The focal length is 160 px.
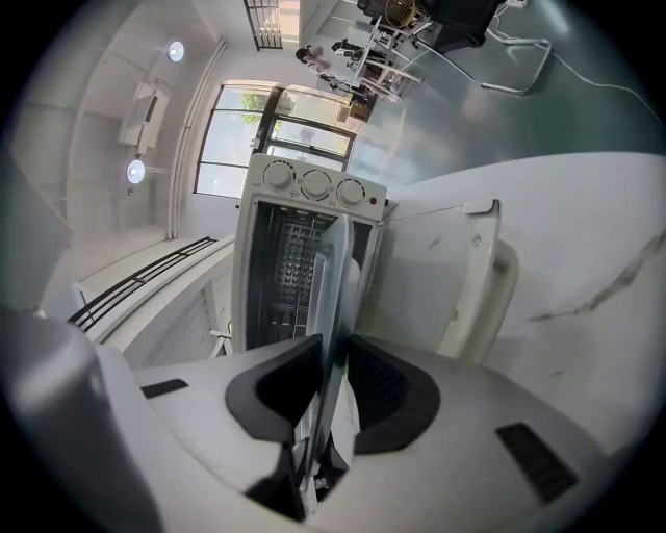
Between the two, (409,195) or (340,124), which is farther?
(340,124)

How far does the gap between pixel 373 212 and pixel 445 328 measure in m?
0.220

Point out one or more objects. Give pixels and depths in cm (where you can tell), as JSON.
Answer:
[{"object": "wire grid", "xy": [291, 265]}, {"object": "oven door", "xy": [459, 280], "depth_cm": 13.8}, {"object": "tray", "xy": [334, 303]}]

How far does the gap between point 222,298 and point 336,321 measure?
14.236 ft

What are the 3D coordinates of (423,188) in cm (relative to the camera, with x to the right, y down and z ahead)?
(13.4, -11.3, 21.4)

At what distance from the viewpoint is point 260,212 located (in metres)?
0.256

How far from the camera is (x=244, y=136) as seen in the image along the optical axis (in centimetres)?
317.4

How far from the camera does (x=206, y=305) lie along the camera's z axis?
267.5cm

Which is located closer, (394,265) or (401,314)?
(401,314)

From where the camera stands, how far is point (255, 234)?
10.18 inches

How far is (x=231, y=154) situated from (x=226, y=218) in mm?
1747

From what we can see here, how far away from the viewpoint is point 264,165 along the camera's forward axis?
0.224 metres

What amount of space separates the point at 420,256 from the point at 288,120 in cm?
500.5

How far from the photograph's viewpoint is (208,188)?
3416 millimetres

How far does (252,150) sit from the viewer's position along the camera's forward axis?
336.1 cm

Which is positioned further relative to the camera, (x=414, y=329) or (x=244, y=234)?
(x=244, y=234)

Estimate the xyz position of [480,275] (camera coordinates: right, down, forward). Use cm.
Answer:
(13.2, 1.2, 11.5)

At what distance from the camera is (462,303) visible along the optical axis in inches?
5.06
